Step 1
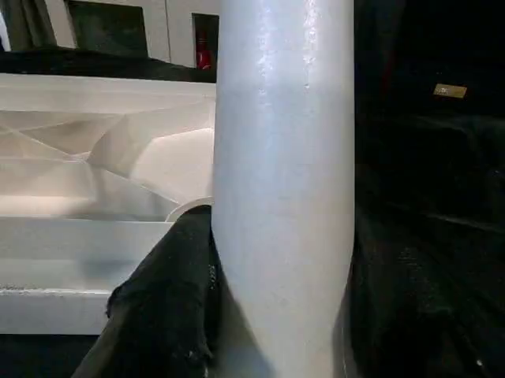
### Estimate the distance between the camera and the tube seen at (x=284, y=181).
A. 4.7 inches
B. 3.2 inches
B. 3.2 inches

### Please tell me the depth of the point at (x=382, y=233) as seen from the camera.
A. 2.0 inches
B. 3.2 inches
B. 3.2 inches

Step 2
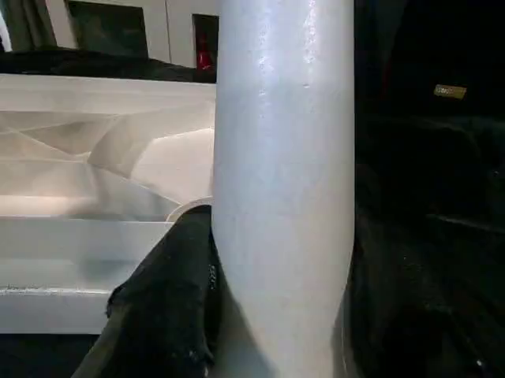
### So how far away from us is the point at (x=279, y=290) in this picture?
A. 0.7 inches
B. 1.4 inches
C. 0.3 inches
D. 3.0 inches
D. 3.0 inches

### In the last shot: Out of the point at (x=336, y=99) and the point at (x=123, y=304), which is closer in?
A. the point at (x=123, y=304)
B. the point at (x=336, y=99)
A. the point at (x=123, y=304)

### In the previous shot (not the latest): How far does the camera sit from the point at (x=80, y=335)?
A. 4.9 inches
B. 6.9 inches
B. 6.9 inches

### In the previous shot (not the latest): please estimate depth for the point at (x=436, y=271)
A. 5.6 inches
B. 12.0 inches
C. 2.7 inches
C. 2.7 inches

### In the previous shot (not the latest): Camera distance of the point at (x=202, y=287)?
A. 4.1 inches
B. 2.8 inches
B. 2.8 inches

